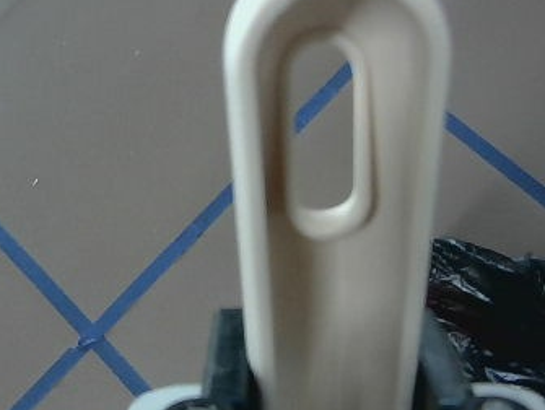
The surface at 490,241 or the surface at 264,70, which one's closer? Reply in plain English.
Between the surface at 490,241 and the surface at 264,70, the nearer to the camera turns out to be the surface at 264,70.
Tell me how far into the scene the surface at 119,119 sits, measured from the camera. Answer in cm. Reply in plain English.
The estimated depth of the surface at 119,119 from the camera is 48.2 centimeters.
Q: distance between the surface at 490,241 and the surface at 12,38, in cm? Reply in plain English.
Measured in 3D, the distance from the surface at 490,241 to the surface at 12,38 is 33.6 centimeters.
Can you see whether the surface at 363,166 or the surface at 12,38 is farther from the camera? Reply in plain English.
Of the surface at 363,166 and the surface at 12,38, the one farther from the camera is the surface at 12,38.
